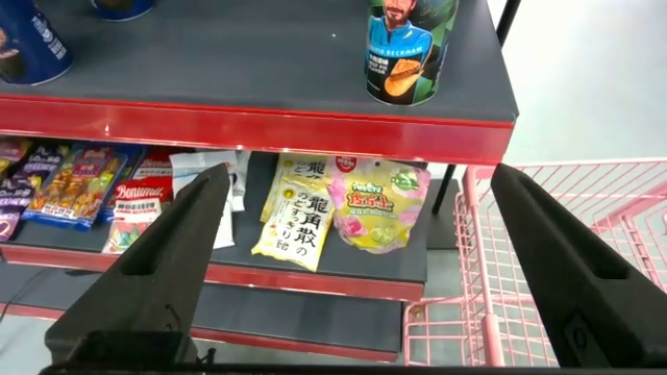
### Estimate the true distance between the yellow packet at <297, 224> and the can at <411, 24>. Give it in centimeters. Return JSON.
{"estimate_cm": 50}

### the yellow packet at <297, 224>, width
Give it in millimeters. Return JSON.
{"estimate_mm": 117}

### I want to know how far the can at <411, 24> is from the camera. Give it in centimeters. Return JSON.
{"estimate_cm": 22}

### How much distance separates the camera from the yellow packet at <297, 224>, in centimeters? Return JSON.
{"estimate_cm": 67}

